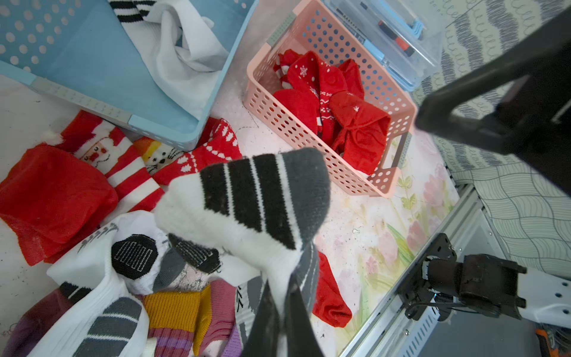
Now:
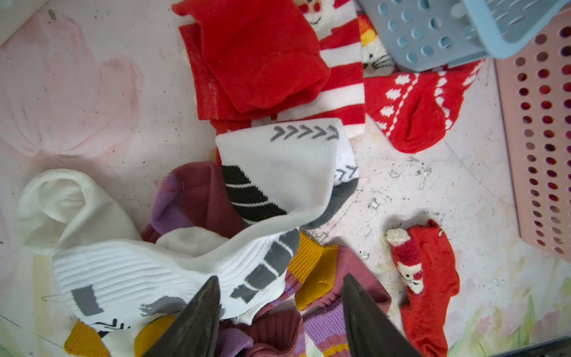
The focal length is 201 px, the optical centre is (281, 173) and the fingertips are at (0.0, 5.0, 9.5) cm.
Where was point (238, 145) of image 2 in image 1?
[61, 268]
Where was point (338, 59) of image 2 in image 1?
[127, 174]
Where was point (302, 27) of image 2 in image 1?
[87, 172]
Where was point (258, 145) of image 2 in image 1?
[71, 260]
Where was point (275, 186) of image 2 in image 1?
[94, 279]
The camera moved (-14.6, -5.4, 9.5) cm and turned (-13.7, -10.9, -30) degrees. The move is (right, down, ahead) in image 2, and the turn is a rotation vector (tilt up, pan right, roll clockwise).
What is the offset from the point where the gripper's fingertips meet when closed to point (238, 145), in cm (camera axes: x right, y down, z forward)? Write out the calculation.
Same point in image 1: (61, 268)
Lens distortion: small
Corrected for the turn = (61, 268) rotated by (13.7, 10.9, 30) degrees = (130, 116)
Disparity in x = 130 - 238 = -108 px
Pixels from centre = 130 - 281 = -151 px
Depth = (focal length * move right - pixels from centre * move ahead) / disparity = (201 * (-14.6) - (-151) * 9.5) / (-108) = (-2934.6 - (-1434.5)) / (-108) = -1500.1 / (-108) = 13.9 cm
Right of the camera = (x - centre x) * depth / focal length = (238 - 281) * 13.9 / 201 = -3.0 cm
Down from the camera = (y - centre y) * depth / focal length = (145 - 173) * 13.9 / 201 = -1.9 cm
Offset = (right, down, depth) - fingertips = (-3.0, -1.9, 13.9) - (0.0, 5.0, 9.5) = (-3.0, -6.9, 4.4) cm
Is that point where the fingertips would close? no
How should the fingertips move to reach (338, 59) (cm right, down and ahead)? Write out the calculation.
Same point in image 1: (127, 174)
Lens distortion: small
Corrected for the turn = (127, 174) rotated by (13.7, 10.9, 30) degrees = (202, 64)
Disparity in x = 202 - 338 = -136 px
Pixels from centre = 202 - 281 = -79 px
Depth = (focal length * move right - pixels from centre * move ahead) / disparity = (201 * (-14.6) - (-79) * 9.5) / (-136) = (-2934.6 - (-750.5)) / (-136) = -2184.1 / (-136) = 16.1 cm
Right of the camera ≈ 4.6 cm
Down from the camera ≈ -8.6 cm
Offset = (right, down, depth) - fingertips = (4.6, -8.6, 16.1) - (0.0, 5.0, 9.5) = (4.6, -13.6, 6.6) cm
Is that point where the fingertips would close? no
